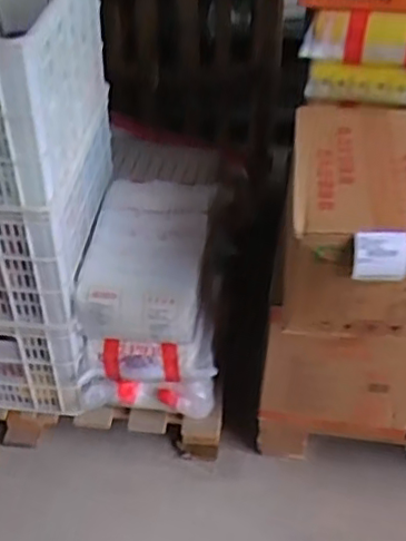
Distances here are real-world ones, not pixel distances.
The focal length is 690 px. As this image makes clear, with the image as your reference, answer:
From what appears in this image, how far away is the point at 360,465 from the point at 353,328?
0.45 meters

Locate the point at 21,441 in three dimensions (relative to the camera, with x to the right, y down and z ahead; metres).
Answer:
(-0.440, 0.412, 1.600)

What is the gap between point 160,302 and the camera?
4.452 ft

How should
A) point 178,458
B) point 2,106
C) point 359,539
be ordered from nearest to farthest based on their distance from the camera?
point 2,106, point 359,539, point 178,458

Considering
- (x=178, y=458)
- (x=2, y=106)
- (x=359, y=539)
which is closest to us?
(x=2, y=106)

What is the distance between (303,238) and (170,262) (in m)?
0.39

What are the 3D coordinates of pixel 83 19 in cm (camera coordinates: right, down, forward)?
(-23.8, -48.7, 144.0)

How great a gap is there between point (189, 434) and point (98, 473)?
234 mm

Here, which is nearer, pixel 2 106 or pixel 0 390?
pixel 2 106

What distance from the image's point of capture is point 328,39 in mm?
1499

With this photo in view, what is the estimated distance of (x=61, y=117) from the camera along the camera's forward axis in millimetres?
1316

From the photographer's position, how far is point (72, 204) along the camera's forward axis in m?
1.37

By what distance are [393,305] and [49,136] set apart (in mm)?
657

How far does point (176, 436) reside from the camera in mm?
1564

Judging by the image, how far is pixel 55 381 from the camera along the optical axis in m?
1.49

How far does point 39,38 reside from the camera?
45.71 inches

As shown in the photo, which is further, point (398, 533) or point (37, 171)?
point (398, 533)

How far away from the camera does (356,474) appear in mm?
1508

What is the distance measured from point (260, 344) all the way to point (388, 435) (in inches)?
21.71

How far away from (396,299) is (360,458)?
499 mm

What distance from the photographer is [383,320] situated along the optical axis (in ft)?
3.98

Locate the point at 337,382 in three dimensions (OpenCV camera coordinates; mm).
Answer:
(271, 227, 1389)

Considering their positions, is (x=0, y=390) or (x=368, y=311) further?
(x=0, y=390)
